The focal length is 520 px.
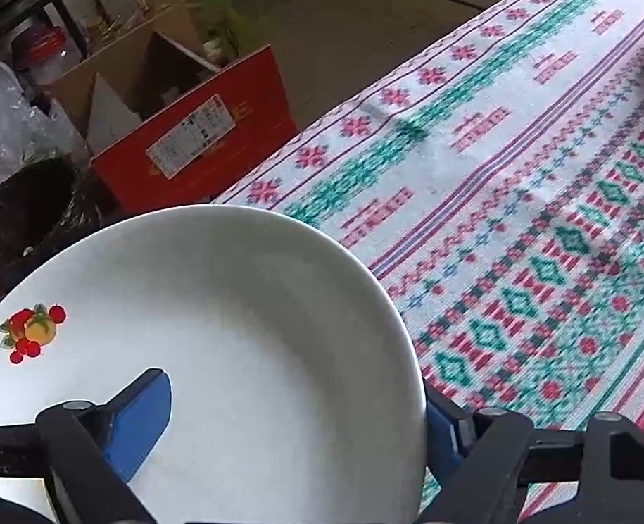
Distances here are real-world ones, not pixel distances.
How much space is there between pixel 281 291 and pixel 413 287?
61 mm

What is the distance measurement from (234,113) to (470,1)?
732mm

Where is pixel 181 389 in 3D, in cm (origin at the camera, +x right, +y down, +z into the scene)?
(-4.4, 4.1, 15.9)

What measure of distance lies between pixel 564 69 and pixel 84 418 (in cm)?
27.3

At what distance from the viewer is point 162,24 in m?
0.876

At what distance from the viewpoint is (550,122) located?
0.756ft

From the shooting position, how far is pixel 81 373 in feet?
0.559

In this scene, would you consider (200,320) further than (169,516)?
Yes

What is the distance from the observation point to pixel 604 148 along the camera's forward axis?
0.704 feet

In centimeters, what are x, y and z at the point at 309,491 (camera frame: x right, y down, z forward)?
(-0.3, 6.2, 13.2)

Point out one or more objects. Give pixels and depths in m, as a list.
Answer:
- white fruit-print ceramic plate (232, 341): 0.161 m
- patterned table (619, 200): 0.197 m

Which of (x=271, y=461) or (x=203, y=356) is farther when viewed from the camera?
(x=203, y=356)

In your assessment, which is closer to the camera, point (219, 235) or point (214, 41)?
point (219, 235)

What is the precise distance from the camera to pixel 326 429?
0.138 metres

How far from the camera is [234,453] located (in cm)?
14.4

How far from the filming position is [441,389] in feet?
0.563

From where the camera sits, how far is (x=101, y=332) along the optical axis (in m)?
0.174

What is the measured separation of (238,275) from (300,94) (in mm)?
1131
